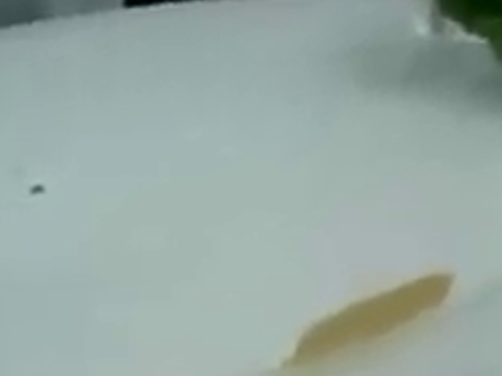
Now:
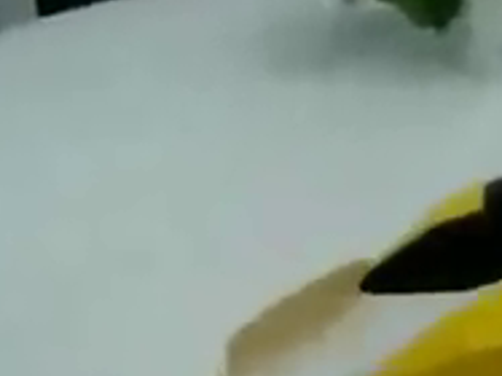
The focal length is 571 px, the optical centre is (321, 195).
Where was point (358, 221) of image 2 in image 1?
[426, 243]
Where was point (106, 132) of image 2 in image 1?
[186, 125]
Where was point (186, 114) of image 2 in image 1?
[268, 118]
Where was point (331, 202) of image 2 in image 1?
[402, 221]
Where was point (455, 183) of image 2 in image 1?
out of view
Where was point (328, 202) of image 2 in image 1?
[399, 221]
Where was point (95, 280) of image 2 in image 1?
[161, 264]
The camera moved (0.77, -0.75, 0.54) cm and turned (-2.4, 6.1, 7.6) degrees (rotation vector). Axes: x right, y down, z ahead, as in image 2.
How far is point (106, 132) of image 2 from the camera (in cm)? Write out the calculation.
Match in image 1: (186, 125)
Lens distortion: too large to triangulate
Depth by eye ≈ 47.7 cm
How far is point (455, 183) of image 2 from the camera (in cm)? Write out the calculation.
Match in image 1: out of view, so can't triangulate
Depth by eye ≈ 40.3 cm
